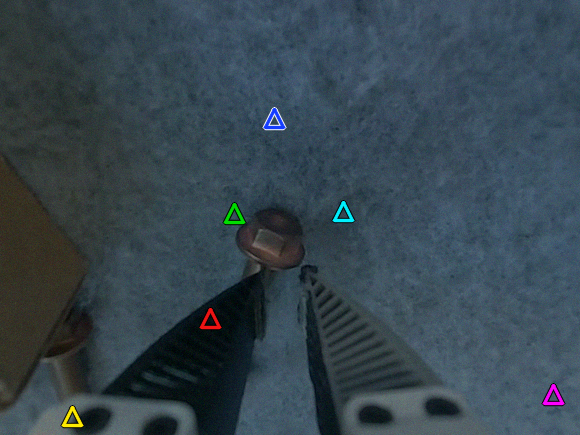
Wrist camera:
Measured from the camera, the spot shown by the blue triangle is 11.2 centimetres away.
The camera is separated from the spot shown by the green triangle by 12.5 centimetres.
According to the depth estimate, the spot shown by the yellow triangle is 7.1 centimetres from the camera.
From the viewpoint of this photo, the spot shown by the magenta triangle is 17.8 centimetres away.
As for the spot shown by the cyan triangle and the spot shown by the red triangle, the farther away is the spot shown by the cyan triangle.
